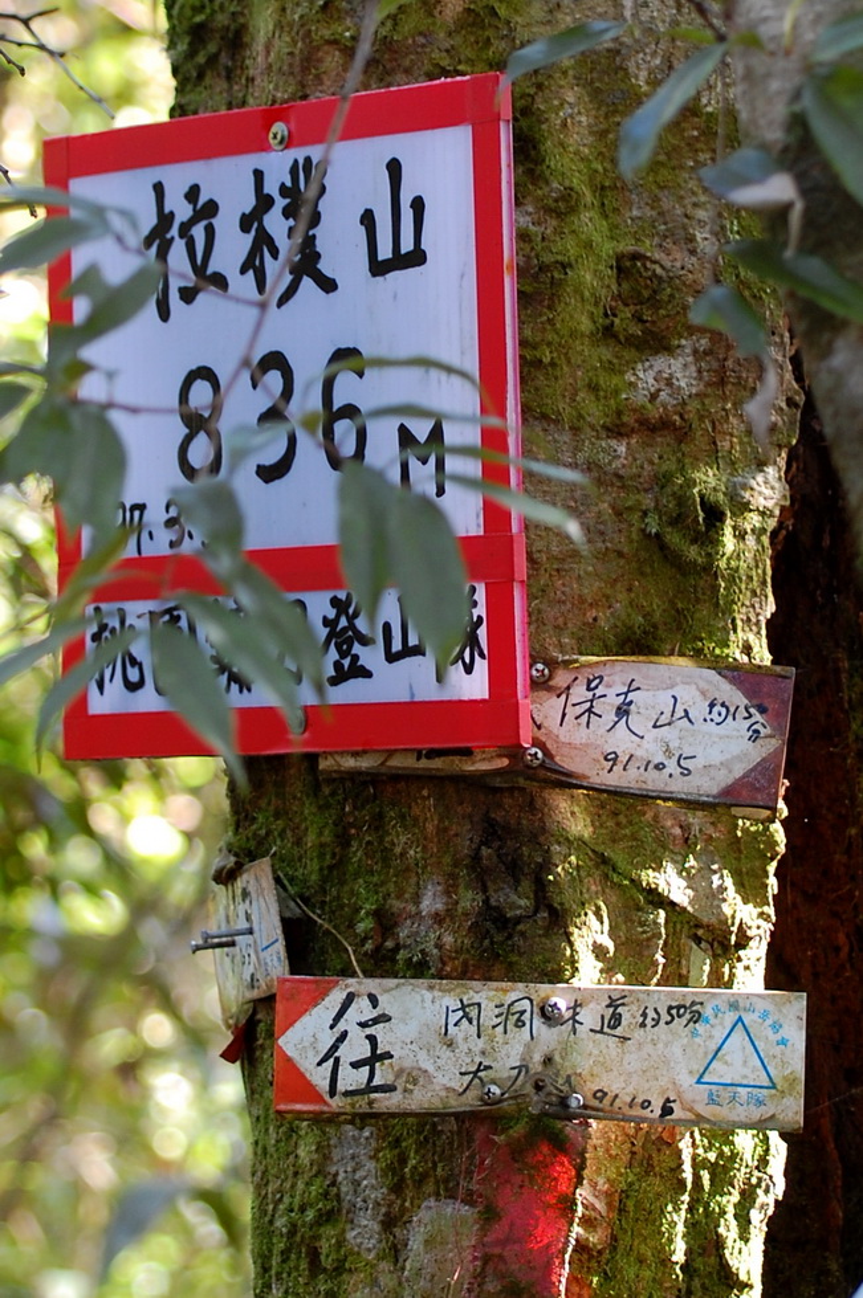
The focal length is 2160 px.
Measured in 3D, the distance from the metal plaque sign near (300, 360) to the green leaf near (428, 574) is 0.39 m.
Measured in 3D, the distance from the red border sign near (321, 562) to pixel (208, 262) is 0.20 m.
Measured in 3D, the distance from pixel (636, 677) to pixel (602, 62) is 0.38 m.
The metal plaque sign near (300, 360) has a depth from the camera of 1.27 m.
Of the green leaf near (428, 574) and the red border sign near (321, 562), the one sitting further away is the red border sign.
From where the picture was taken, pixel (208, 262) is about 1.30 m away.
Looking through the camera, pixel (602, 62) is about 1.33 m away.
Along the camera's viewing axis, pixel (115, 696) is 1.31 m out.
